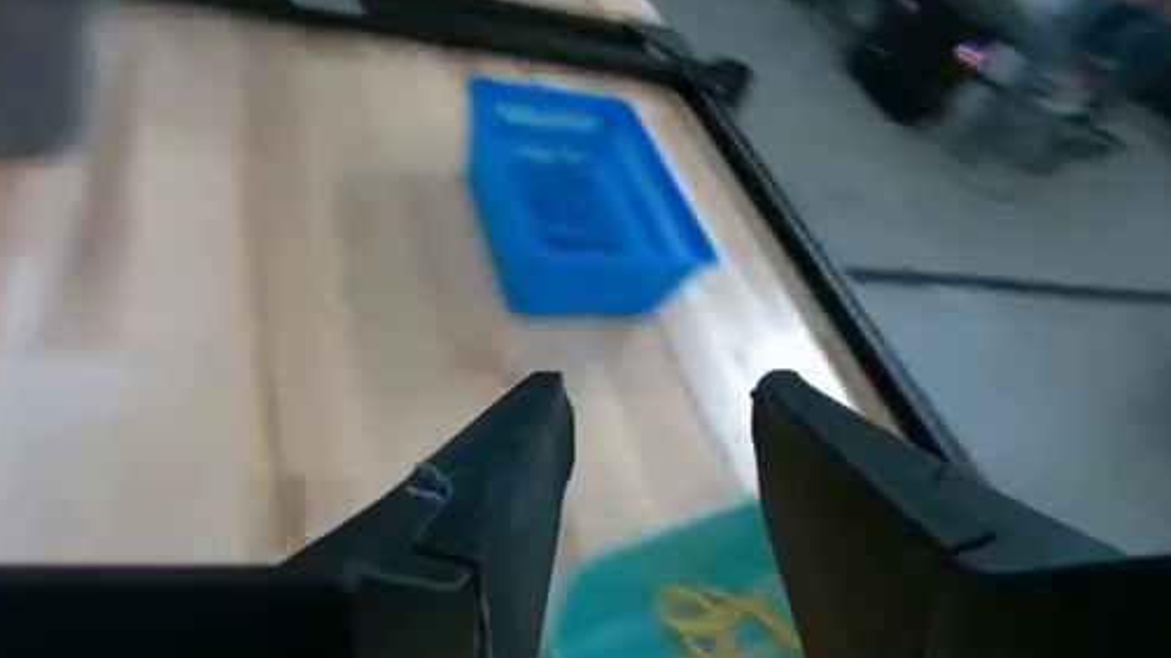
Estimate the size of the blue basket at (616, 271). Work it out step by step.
Real span ≈ 12.0 cm
Edges: (474, 195), (682, 195)
Apparent span = 682 − 474 = 208 px
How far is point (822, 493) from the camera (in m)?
0.082
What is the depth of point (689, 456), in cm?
38.1
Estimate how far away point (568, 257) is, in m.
0.372
